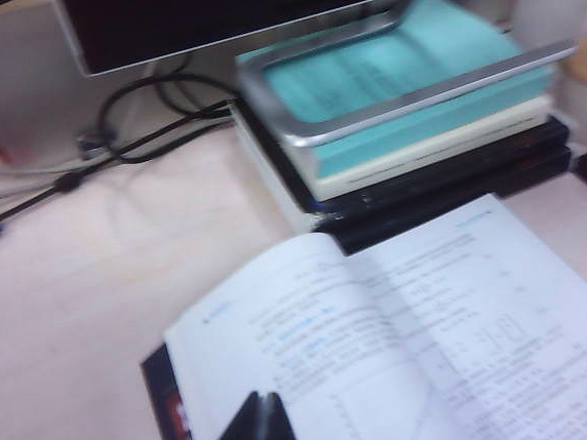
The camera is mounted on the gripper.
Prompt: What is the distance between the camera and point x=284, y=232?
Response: Roughly 0.441 m.

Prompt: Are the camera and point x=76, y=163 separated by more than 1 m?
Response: no

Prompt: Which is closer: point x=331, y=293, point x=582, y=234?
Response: Should be point x=331, y=293.

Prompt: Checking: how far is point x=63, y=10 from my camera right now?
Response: It's roughly 0.281 m from the lens.

